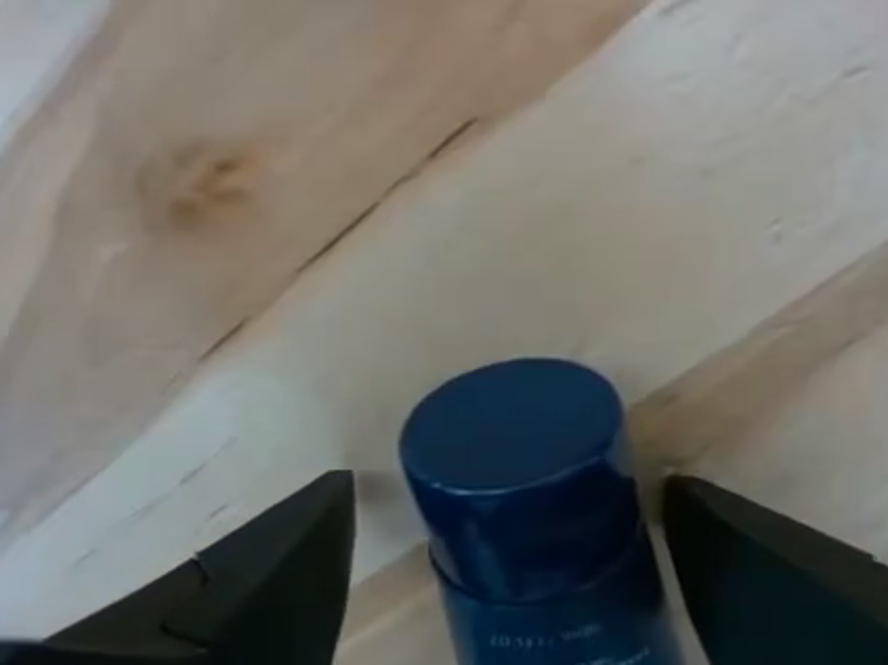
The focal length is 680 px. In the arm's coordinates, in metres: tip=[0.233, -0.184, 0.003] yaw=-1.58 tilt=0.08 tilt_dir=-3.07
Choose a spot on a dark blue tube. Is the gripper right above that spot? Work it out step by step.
Dark blue tube: pixel (540, 567)
Spot straight below the gripper: (513, 503)
Gap right in the image ≈ 0.002 m
Gap up in the image ≈ 0.005 m, after correcting for the viewing angle (in raw pixels, the point is below the landing spot)
Image right, in the arm's axes = (cos(yaw), sin(yaw)) = (cos(-1.58), sin(-1.58)) = (-0.009, -1.000)
Image up, in the arm's axes = (-sin(yaw), cos(yaw)) = (1.000, -0.009)
Move = gap right · image right + gap up · image up = 0.002 · (-0.009, -1.000) + 0.005 · (1.000, -0.009) = (0.005, -0.002) m
Goal = tip + move = (0.233, -0.184) + (0.005, -0.002) = (0.238, -0.186) m
Length of the move = √(0.005² + (-0.002)²) = 0.005 m
Lined up (within 0.02 m)? 0.005 < 0.02, so yes
